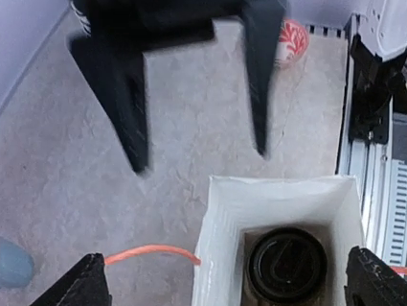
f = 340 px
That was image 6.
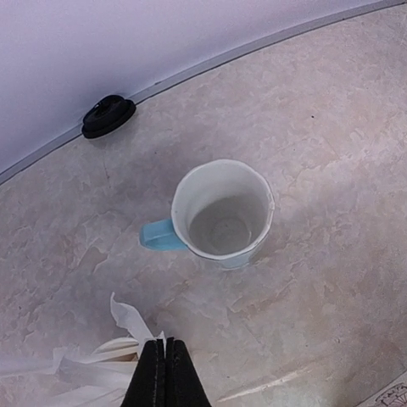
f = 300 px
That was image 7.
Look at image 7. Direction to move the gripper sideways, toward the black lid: left.
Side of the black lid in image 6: right.
